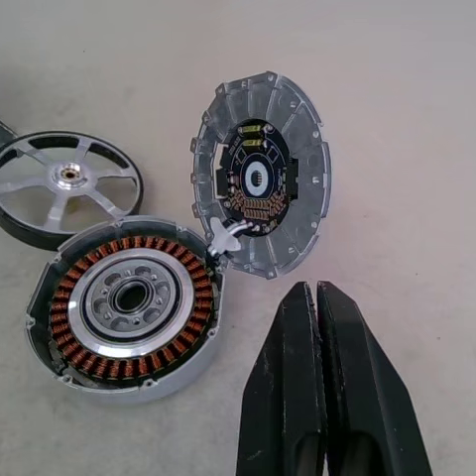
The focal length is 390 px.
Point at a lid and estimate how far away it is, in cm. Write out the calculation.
Location: (261, 176)
Opposite edges: (258, 75), (264, 276)
Span in the image = sqrt((264 - 258)^2 + (276 - 75)^2) = 201 px
Physical span: about 8.8 cm
Distance from the camera = focal length * physical span / span in the image = 390 * 8.8 / 201 = 17.1 cm
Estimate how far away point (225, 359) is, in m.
0.20
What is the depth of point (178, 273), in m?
0.20
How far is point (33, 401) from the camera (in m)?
0.18
